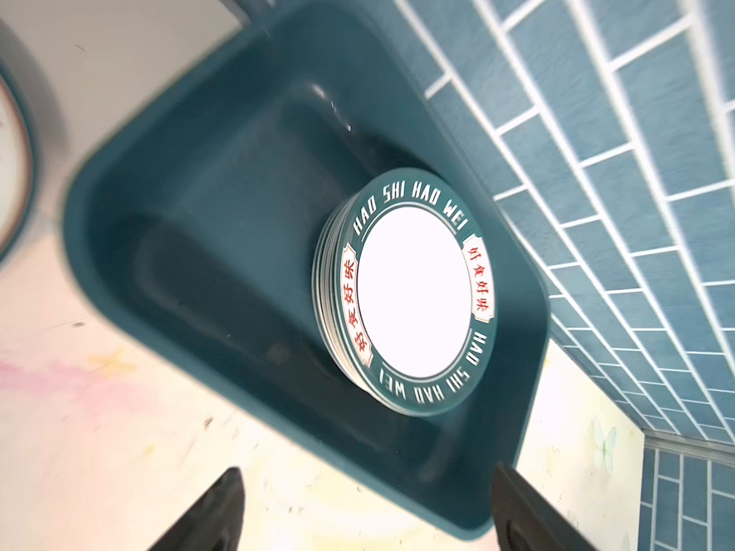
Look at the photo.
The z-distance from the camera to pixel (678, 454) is 670 mm.
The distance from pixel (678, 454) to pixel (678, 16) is 881 mm.
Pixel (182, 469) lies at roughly 189 mm from the camera.
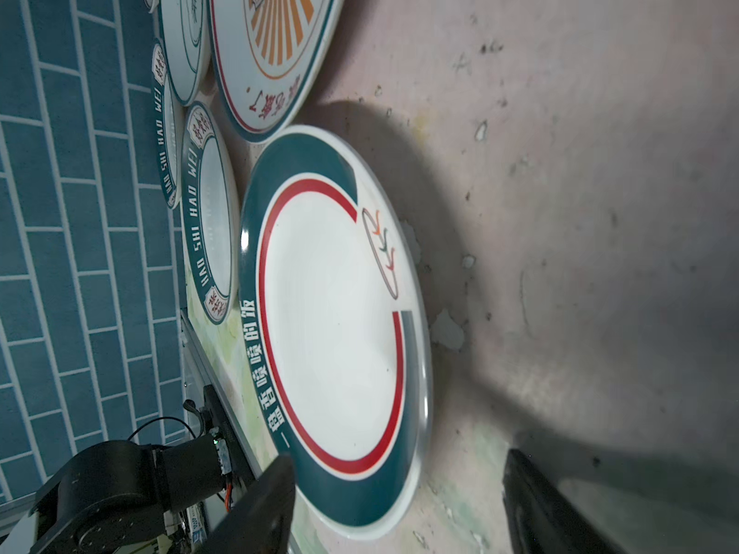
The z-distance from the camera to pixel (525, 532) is 73 mm.
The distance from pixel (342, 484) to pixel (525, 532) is 98 mm.
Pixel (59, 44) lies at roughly 431 mm from the camera.
